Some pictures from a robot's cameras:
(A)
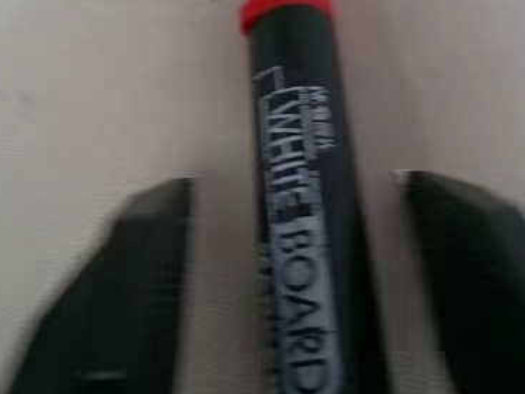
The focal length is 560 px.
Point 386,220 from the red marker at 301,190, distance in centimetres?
2.5 centimetres
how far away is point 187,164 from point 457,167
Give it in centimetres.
5.3 centimetres
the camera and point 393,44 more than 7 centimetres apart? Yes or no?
Yes
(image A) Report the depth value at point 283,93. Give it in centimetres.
9.5 centimetres
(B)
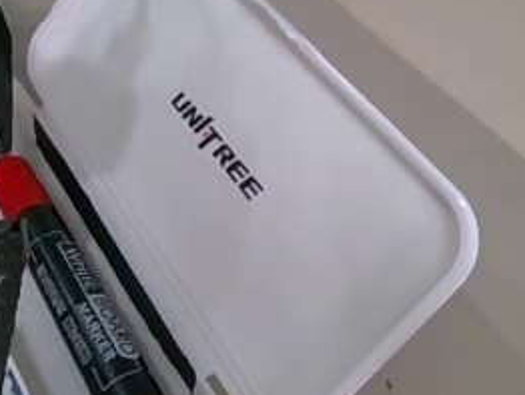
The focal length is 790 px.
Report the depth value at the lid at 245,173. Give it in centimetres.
25.8 centimetres
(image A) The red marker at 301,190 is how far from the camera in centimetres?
8.9 centimetres
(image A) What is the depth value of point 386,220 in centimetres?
10.6 centimetres
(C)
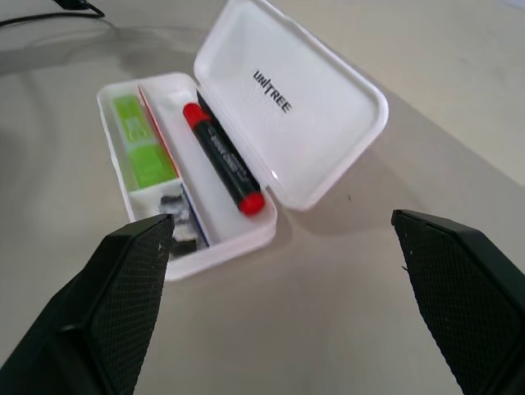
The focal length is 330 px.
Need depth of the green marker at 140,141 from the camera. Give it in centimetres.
25.9 centimetres
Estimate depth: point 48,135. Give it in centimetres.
27.8 centimetres
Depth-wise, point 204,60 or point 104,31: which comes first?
Point 204,60
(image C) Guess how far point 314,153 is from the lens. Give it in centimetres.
21.0 centimetres
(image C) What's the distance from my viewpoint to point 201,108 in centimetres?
28.8 centimetres
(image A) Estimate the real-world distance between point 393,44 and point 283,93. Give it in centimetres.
3.7 centimetres
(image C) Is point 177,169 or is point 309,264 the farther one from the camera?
Point 177,169
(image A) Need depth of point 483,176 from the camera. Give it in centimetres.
10.7 centimetres
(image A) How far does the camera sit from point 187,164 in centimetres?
11.5 centimetres
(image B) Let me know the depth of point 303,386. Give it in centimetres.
22.7 centimetres
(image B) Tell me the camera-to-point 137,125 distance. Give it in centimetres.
29.1 centimetres
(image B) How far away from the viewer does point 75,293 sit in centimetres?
25.4 centimetres
